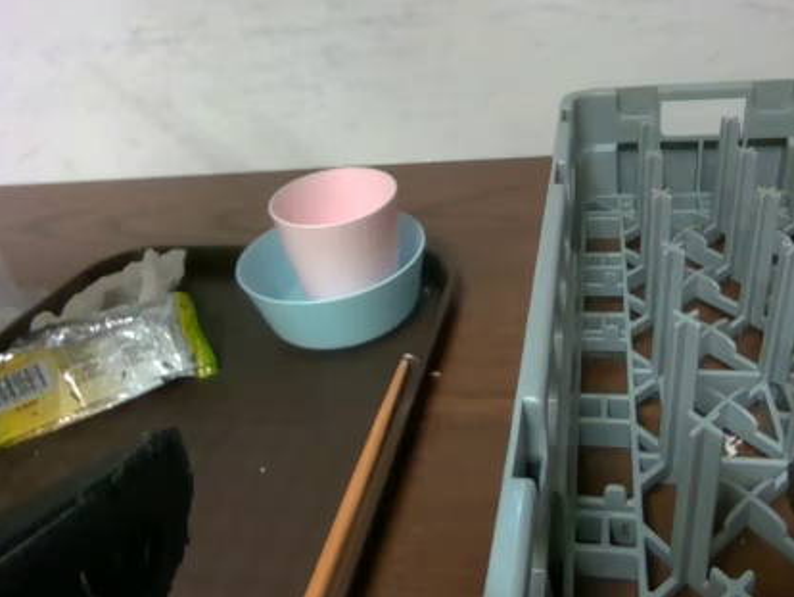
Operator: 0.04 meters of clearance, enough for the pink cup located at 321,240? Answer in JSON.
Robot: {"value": false}
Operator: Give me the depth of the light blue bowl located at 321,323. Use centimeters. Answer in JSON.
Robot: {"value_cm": 36.0}
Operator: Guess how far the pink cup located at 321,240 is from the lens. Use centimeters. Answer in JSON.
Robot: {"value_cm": 34.3}
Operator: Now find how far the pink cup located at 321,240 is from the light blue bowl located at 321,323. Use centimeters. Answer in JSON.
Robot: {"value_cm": 5.0}
